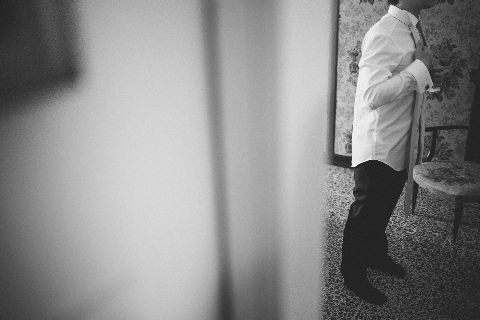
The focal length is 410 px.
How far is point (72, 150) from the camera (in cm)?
90.1
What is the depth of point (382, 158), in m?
2.20
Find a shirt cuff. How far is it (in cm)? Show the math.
Location: (421, 76)
Edges: (412, 62), (429, 91)
Size in pixels = √((429 - 412)² + (91 - 62)²) = 34 px
Physical size ≈ 16.4 cm
Depth = focal length · physical size / size in pixels = 410 · 16.4 / 34 = 197.8 cm
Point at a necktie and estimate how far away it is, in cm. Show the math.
Location: (414, 129)
Edges: (407, 216), (419, 20)
Size in pixels = √((419 - 407)² + (216 - 20)²) = 196 px
Physical size ≈ 107.4 cm
Depth = focal length · physical size / size in pixels = 410 · 107.4 / 196 = 224.7 cm
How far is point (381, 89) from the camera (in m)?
2.02
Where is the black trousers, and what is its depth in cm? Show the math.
Location: (370, 216)
Edges: (353, 278), (383, 163)
Size in pixels = √((383 - 353)² + (278 - 163)²) = 119 px
Physical size ≈ 68.1 cm
Depth = focal length · physical size / size in pixels = 410 · 68.1 / 119 = 234.6 cm
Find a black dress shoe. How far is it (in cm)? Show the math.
Location: (365, 291)
Edges: (344, 279), (385, 301)
Size in pixels = √((385 - 344)² + (301 - 279)²) = 47 px
Physical size ≈ 27.6 cm
Depth = focal length · physical size / size in pixels = 410 · 27.6 / 47 = 240.8 cm
